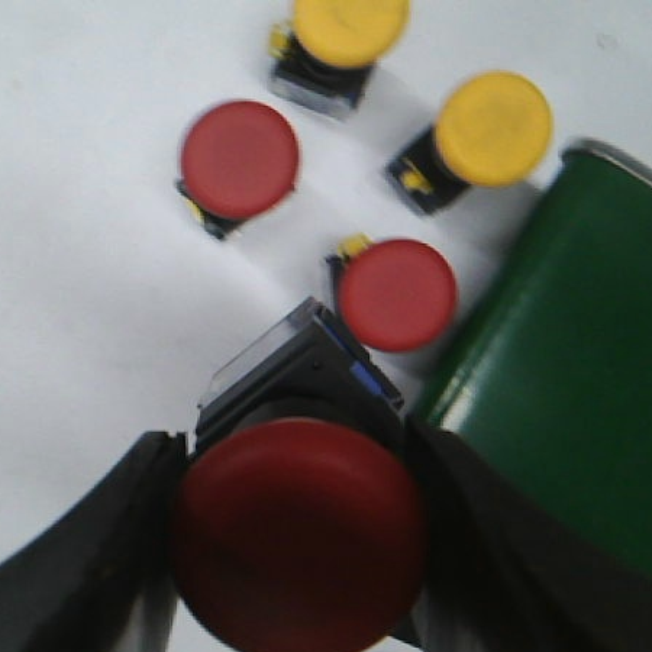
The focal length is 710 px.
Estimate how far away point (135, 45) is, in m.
0.295
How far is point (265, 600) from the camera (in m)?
0.101
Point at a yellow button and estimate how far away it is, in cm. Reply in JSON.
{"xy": [491, 134], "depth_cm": 22.8}
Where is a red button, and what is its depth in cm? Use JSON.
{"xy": [241, 155], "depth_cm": 22.2}
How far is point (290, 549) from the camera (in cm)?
10.0
